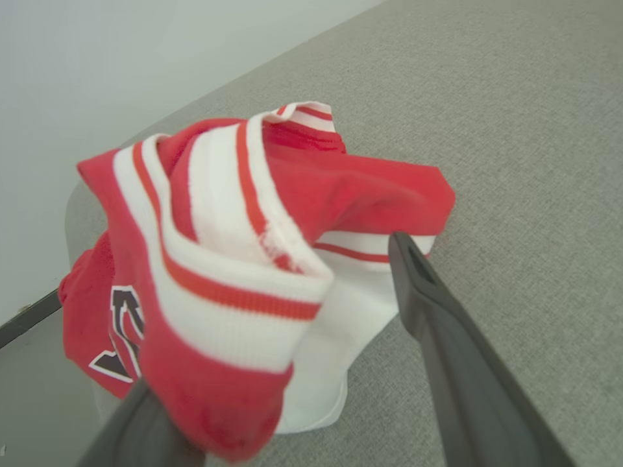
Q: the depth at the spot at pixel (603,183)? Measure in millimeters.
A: about 205 millimeters
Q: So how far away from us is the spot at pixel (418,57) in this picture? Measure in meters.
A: about 0.316 meters
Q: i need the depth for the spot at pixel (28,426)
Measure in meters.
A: about 0.508 meters
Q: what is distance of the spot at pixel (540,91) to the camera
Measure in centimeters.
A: about 26.0 centimeters
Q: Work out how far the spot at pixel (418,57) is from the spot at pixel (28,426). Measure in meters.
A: about 0.778 meters
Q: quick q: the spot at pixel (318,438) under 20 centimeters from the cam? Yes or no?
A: yes
